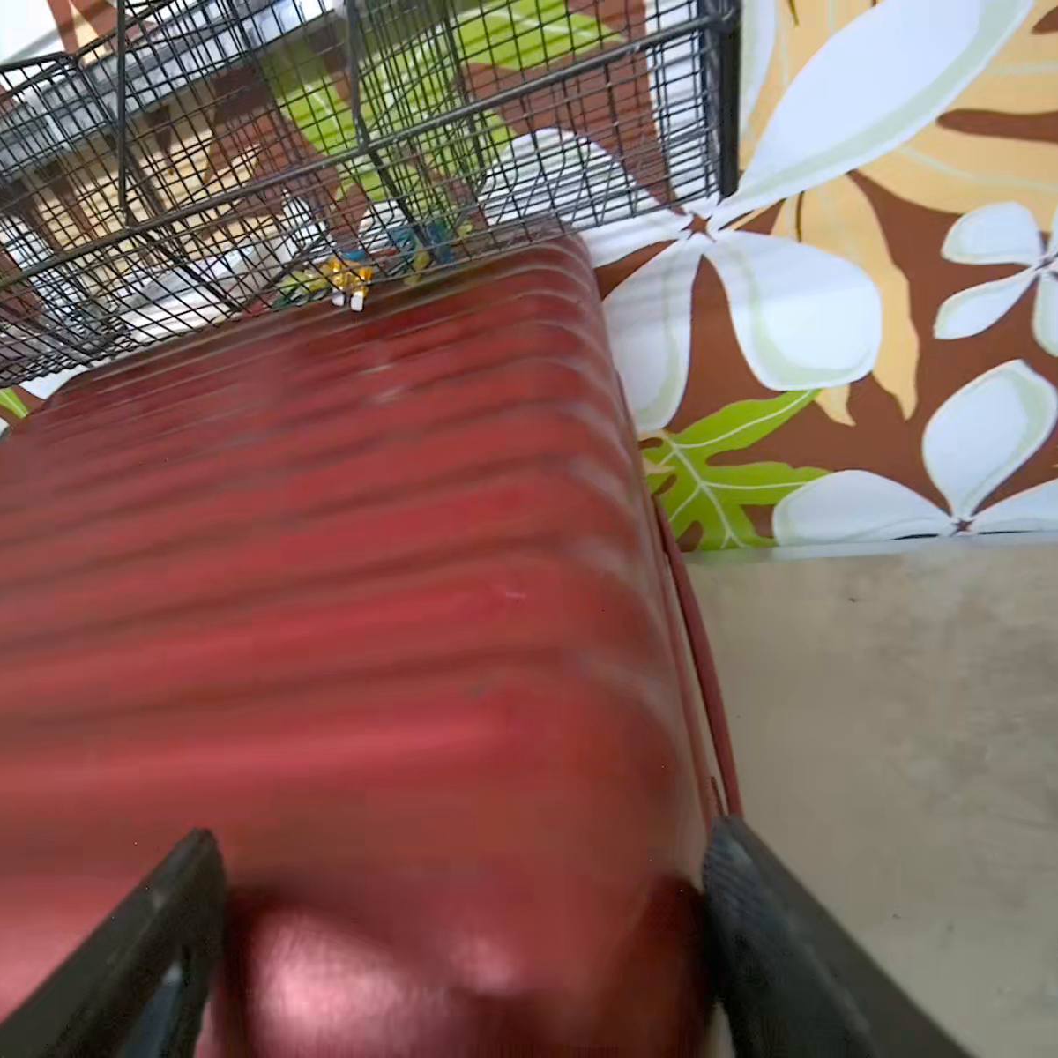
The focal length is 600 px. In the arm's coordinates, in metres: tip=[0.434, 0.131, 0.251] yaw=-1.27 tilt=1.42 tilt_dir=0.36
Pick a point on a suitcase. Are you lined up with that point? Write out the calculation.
Suitcase: pixel (287, 604)
Where the gripper would land if lowered vertically: (448, 865)
Gap right in the picture ≈ -0.040 m
Gap up in the picture ≈ 0.063 m
Picture right, in the arm's axes = (cos(yaw), sin(yaw)) = (cos(-1.27), sin(-1.27)) = (0.296, -0.955)
Picture up, in the arm's axes = (-sin(yaw), cos(yaw)) = (0.955, 0.296)
Move = gap right * picture right + gap up * picture up = -0.040 * (0.296, -0.955) + 0.063 * (0.955, 0.296) = (0.048, 0.057) m
New position = tip + move = (0.434, 0.131) + (0.048, 0.057) = (0.482, 0.188) m
Distance to move = sqrt(0.048^2 + 0.057^2) = 0.075 m
Lined up (within 0.02 m)? 0.075 >= 0.02, so no
